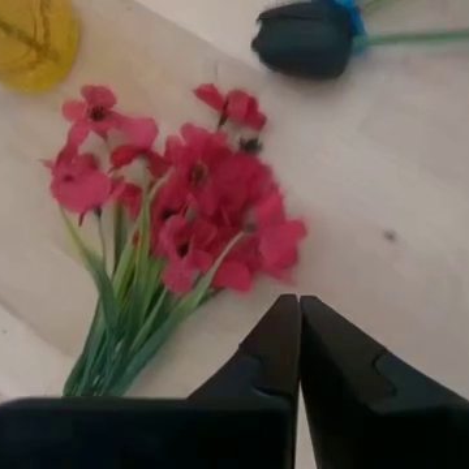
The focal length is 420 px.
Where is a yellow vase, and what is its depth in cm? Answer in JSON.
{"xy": [12, 37], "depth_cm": 20.3}
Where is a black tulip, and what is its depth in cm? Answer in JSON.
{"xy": [301, 44], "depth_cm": 18.4}
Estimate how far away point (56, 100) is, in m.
0.243
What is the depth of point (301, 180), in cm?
21.3
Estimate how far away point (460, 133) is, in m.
0.197
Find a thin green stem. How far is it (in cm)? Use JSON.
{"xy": [446, 37], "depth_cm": 19.8}
